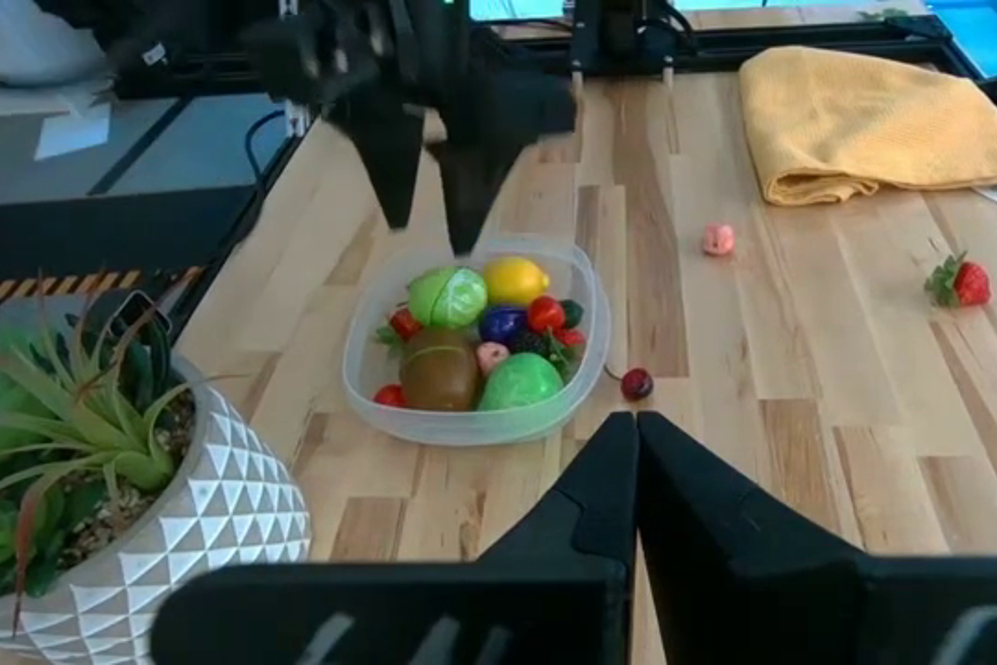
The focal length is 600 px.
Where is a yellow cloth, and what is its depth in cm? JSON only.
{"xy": [861, 120], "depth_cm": 54.6}
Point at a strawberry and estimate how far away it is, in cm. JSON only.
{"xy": [955, 285], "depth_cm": 43.3}
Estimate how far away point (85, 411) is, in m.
0.218
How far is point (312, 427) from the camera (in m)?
0.404
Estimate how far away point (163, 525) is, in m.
0.240
